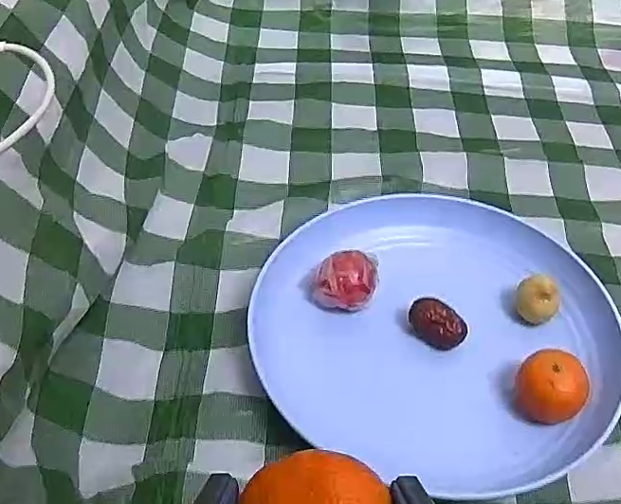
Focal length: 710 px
Query: What's the camera's distance to the spot at (13, 282)?
Result: ~10.8 inches
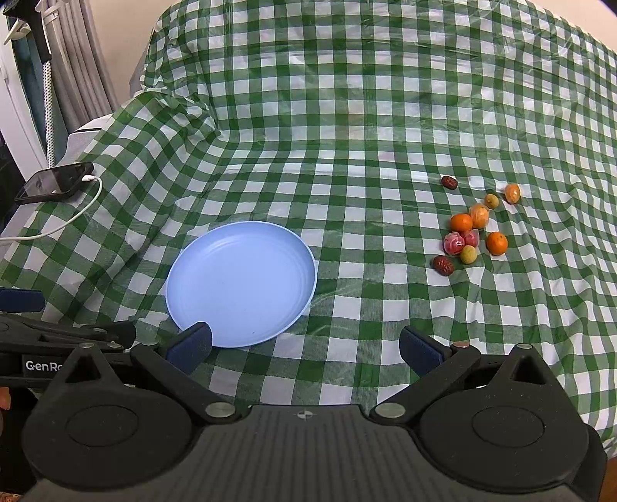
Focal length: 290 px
Query: What's the camera's distance to the spot at (427, 261)?
Result: ~15.4 inches
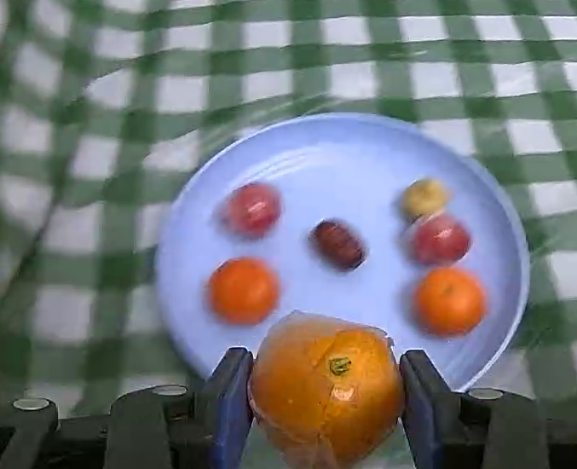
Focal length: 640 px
Query: What's the camera's distance to the spot at (180, 9)?
Result: ~19.5 inches
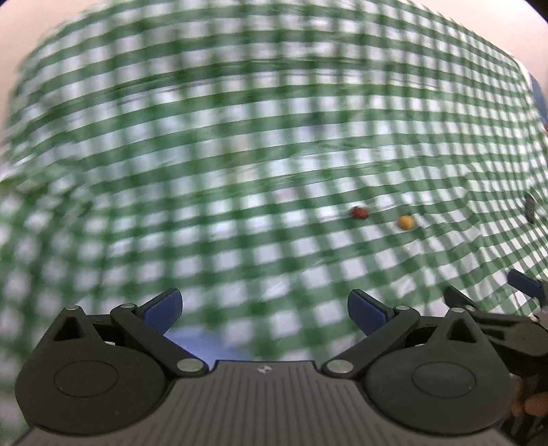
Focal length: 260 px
Query: What's the camera's distance to the spot at (445, 269)?
Result: ~13.5 inches
